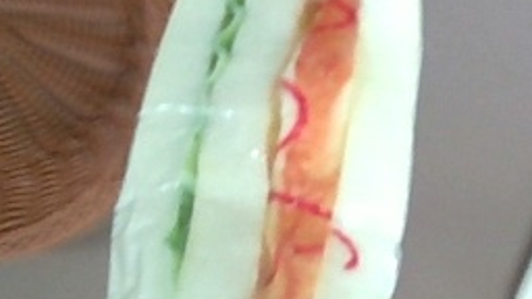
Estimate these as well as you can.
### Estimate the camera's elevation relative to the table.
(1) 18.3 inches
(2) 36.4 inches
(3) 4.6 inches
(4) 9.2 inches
(1)

